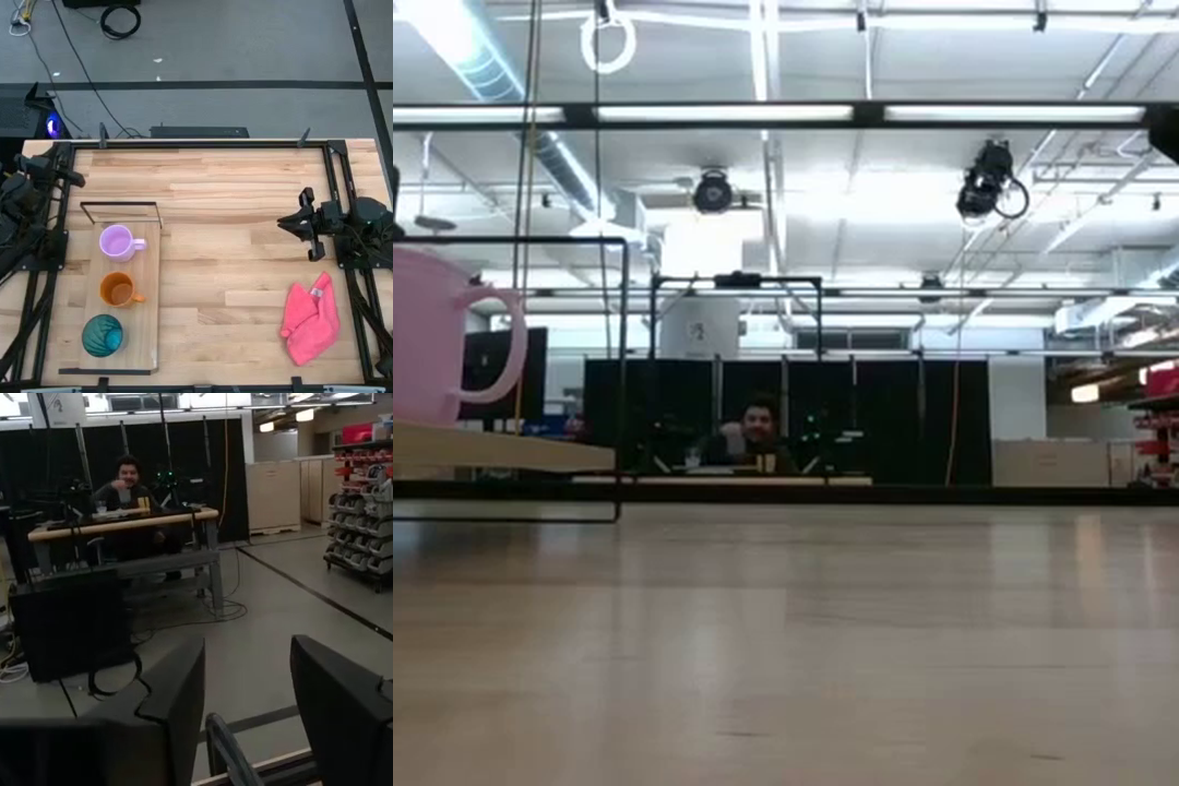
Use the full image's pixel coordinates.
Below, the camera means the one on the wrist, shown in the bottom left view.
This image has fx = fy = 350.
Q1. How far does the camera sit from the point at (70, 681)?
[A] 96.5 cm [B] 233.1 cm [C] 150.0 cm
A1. [B] 233.1 cm

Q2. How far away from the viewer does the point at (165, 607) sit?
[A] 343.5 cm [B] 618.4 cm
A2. [A] 343.5 cm

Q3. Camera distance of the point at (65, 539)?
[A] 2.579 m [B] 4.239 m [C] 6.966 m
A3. [A] 2.579 m

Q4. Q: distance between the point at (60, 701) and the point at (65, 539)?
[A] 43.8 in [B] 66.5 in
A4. [A] 43.8 in

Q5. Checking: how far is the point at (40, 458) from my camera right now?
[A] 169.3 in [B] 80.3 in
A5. [A] 169.3 in

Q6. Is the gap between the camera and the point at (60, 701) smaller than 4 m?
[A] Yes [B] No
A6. [A] Yes

